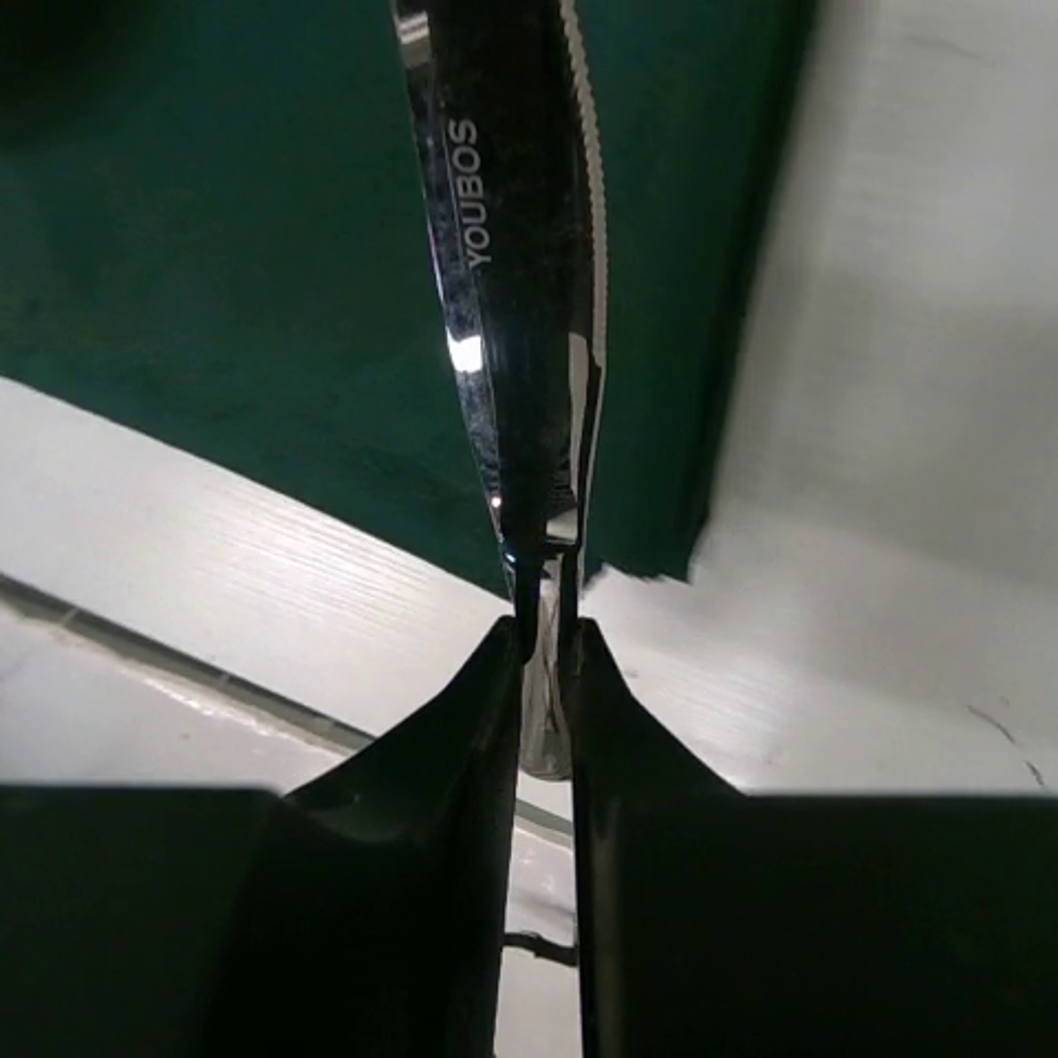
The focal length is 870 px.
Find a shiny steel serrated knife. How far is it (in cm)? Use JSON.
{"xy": [494, 67], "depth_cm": 6.9}
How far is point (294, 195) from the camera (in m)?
0.187
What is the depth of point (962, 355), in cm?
16.2
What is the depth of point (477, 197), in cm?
7.5
